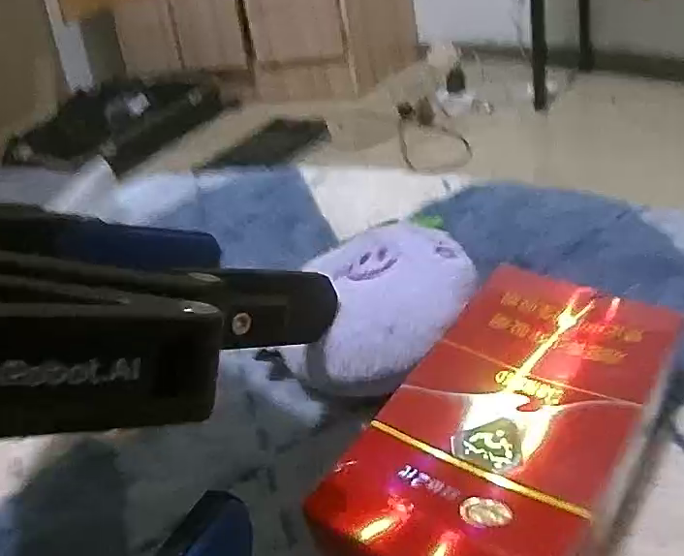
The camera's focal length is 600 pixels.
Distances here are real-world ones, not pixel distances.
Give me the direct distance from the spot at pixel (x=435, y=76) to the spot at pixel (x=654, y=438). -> approximately 1.73 m
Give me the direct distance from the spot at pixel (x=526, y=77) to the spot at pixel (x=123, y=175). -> approximately 1.19 m
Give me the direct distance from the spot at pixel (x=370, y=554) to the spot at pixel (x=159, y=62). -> approximately 2.20 m
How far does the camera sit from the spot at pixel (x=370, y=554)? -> approximately 0.11 m
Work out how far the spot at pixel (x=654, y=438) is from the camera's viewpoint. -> approximately 0.13 m
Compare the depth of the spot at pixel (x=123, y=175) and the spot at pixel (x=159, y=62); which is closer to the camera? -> the spot at pixel (x=123, y=175)
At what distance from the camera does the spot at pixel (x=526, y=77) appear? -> approximately 1.64 m
